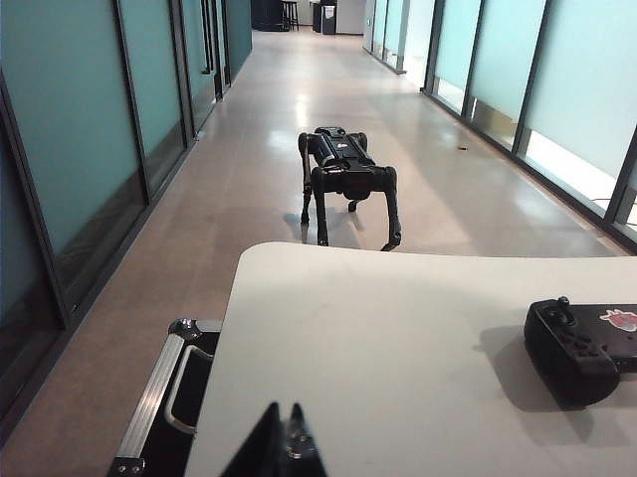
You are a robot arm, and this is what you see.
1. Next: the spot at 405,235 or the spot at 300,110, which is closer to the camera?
the spot at 405,235
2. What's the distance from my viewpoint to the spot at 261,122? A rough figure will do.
3.7 m
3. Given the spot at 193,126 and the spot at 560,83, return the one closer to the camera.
the spot at 560,83
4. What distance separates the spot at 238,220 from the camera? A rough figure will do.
2.2 m
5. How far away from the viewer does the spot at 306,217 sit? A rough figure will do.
2.2 m
